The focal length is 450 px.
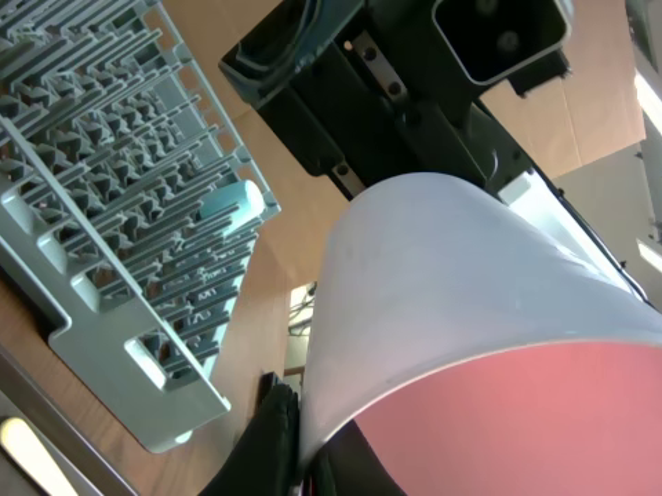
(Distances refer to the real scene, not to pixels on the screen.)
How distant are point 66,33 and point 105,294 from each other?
393 mm

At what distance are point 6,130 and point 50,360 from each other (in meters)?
0.191

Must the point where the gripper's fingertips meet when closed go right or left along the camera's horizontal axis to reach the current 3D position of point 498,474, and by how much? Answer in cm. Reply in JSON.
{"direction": "right", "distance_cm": 4.9}

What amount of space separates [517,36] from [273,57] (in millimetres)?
99

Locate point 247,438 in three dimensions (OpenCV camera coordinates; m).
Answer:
(-0.013, 0.029, 0.068)

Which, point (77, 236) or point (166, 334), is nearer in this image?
point (77, 236)

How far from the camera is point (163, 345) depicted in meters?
0.387

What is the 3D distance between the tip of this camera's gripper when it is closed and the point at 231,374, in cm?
57.1

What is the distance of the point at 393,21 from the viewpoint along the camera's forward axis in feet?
0.651

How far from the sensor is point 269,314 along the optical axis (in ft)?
2.801

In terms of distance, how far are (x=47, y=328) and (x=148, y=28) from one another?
0.502 metres

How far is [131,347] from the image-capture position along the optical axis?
1.233 ft

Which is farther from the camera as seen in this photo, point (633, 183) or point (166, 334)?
point (633, 183)

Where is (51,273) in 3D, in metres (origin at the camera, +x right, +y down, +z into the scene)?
(-0.222, 0.020, 0.338)

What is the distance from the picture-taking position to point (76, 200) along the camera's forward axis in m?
0.449

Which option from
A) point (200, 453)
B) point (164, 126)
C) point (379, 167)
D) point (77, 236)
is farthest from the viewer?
point (164, 126)

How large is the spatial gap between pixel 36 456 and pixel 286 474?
346 mm

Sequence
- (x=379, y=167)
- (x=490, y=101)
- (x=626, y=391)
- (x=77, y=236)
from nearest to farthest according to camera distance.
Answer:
(x=626, y=391) → (x=379, y=167) → (x=77, y=236) → (x=490, y=101)

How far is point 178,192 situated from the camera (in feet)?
2.172

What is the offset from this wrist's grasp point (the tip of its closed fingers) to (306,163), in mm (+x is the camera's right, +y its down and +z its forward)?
(-4, -76, 127)

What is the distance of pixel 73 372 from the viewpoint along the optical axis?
14.92 inches

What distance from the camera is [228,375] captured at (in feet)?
2.052

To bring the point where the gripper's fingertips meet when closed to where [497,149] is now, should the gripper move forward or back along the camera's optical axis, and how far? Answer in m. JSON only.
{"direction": "forward", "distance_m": 0.190}

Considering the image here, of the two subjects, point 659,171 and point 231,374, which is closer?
point 231,374

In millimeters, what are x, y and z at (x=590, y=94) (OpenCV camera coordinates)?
(488, -290, 877)

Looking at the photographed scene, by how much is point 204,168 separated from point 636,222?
393.0 cm

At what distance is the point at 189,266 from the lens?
57.9cm
